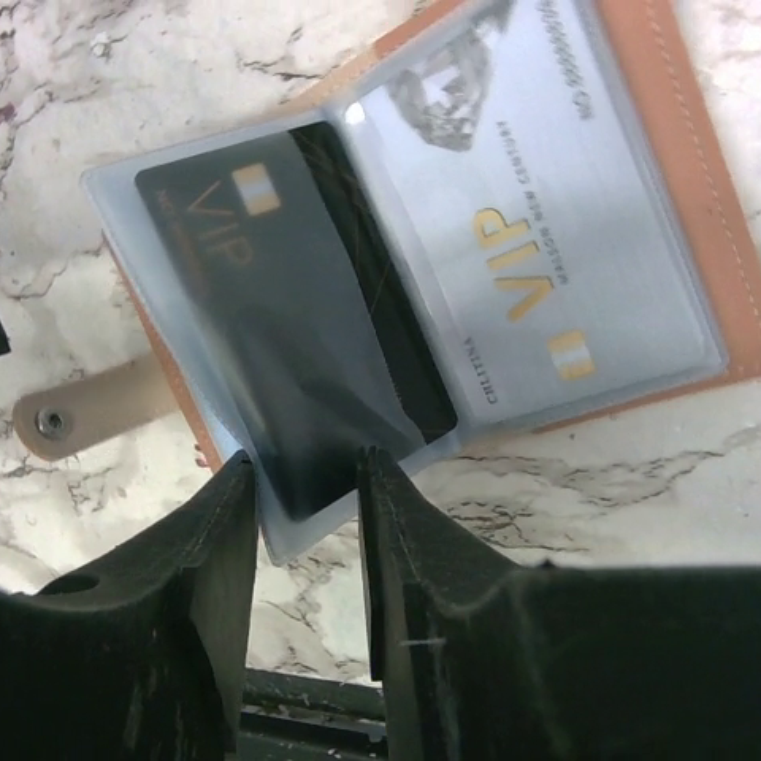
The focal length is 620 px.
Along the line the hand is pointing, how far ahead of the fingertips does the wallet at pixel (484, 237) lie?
About 3.8 cm
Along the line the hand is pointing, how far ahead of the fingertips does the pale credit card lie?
About 3.6 cm
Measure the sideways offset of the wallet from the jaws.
Right 3.9 cm
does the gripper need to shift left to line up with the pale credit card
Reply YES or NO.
NO
